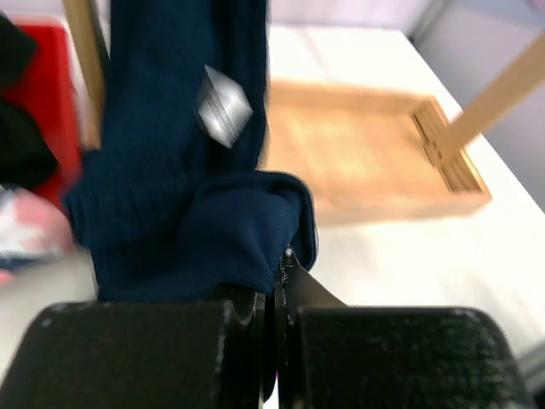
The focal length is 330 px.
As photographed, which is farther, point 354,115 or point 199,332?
point 354,115

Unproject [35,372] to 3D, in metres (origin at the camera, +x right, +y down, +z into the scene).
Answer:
(-0.023, 0.016, 0.031)

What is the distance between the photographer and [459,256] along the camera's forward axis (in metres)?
0.508

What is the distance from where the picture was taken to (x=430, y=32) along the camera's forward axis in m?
0.852

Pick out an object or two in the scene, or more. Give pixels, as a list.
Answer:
- shorts [187, 204]

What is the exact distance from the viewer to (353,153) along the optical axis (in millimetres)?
555

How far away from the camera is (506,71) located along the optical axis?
0.455 metres

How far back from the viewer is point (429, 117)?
0.624 m

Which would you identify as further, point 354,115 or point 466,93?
point 466,93

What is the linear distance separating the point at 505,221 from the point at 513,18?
1.425 feet

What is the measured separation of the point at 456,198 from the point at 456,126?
131mm

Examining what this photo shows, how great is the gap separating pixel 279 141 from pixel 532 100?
54.9cm

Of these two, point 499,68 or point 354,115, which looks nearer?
point 354,115

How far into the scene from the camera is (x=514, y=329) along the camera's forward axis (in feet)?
1.534

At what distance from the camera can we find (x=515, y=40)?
0.682m

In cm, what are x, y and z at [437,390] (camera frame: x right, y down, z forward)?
(1.5, 1.7, 3.0)

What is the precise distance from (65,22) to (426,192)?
2.141 ft

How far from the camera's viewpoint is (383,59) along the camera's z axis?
0.752 meters
